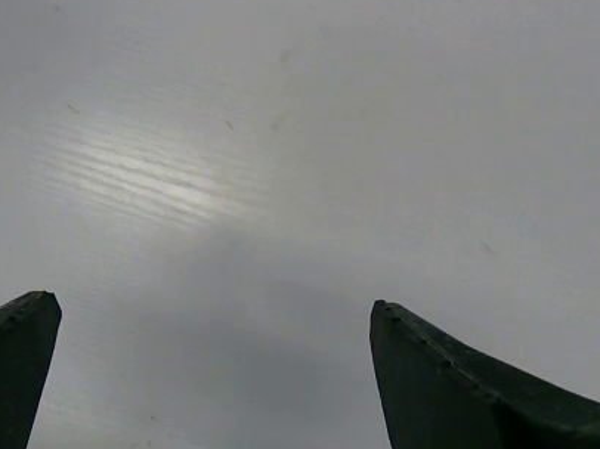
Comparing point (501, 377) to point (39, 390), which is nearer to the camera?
point (501, 377)

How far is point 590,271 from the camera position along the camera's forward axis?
35.9cm

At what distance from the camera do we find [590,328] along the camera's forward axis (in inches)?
14.09

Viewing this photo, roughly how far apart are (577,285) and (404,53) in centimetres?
16.9

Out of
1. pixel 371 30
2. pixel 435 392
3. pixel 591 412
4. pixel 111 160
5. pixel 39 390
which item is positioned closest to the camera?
pixel 591 412

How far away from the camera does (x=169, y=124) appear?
0.33 meters

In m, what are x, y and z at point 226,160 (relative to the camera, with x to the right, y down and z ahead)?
(-0.042, -0.037, 0.331)

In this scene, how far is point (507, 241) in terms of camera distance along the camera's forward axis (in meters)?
0.35

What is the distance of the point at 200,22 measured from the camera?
1.083 feet

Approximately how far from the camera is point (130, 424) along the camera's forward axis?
0.32 metres

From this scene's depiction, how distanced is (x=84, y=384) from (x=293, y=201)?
0.521ft

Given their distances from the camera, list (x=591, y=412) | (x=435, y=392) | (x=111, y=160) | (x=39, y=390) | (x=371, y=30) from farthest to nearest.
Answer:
(x=371, y=30), (x=111, y=160), (x=39, y=390), (x=435, y=392), (x=591, y=412)

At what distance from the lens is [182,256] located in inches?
12.83

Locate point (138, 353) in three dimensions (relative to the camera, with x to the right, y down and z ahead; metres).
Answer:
(-0.092, 0.074, 0.321)

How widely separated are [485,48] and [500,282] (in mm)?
137

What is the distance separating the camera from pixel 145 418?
1.054ft

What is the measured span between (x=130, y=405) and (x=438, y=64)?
26.5cm

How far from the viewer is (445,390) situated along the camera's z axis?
99 mm

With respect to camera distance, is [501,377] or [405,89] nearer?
[501,377]

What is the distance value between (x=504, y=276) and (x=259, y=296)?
143 millimetres

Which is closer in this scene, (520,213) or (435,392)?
(435,392)

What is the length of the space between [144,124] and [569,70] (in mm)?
249

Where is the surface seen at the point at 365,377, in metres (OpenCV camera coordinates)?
(0.037, 0.089, 0.339)
